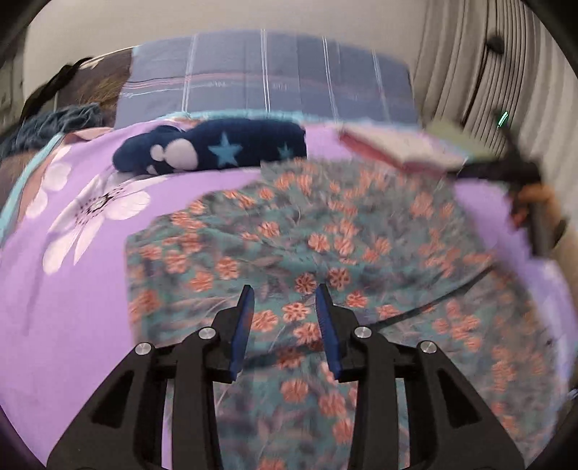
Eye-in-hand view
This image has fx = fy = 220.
**Range to the blue plaid pillow located at (271, 76)? Measure in cm.**
The depth is 73.7 cm.

**Range to the teal garment located at (325, 253)? Measure in cm.**
The depth is 19.5 cm.

**Range to pixel (468, 307)? Measure in cm.**
The depth is 16.6 cm.

**Range to pixel (243, 242)? Measure in cm.**
The depth is 19.2 cm.

**Range to pixel (277, 203)? Measure in cm.**
The depth is 23.5 cm.

**Range to pixel (302, 324)? Measure in cm.**
The depth is 14.5 cm.

